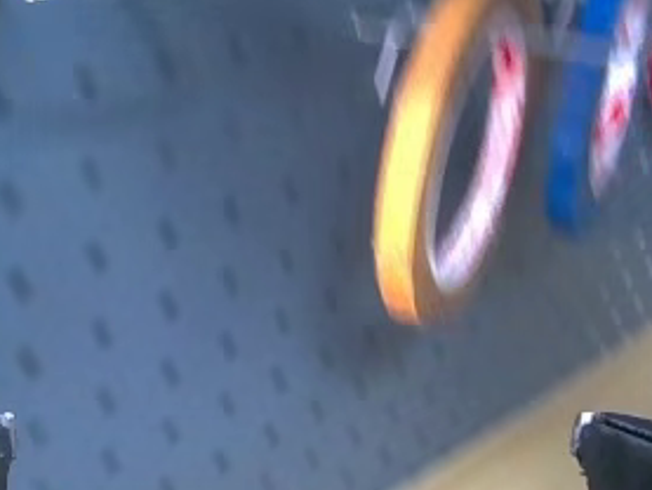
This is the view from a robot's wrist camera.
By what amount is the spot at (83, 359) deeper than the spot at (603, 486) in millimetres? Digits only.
150
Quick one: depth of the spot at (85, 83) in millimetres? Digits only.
224
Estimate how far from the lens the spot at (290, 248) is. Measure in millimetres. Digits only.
301
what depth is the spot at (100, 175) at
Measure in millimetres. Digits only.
238
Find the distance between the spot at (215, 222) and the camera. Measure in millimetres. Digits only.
273
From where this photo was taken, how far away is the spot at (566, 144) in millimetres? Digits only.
344
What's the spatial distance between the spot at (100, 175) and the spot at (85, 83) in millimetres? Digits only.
25
